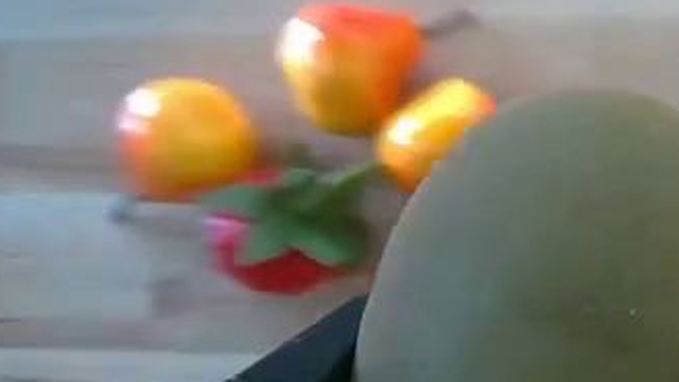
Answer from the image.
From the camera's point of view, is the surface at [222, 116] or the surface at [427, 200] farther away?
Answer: The surface at [222, 116]
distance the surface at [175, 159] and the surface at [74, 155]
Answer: Approx. 0.050 m
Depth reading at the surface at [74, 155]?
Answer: Approx. 0.206 m
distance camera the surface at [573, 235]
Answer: Approx. 0.068 m
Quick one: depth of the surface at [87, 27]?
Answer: Approx. 0.206 m
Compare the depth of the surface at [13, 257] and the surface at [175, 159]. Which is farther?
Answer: The surface at [13, 257]
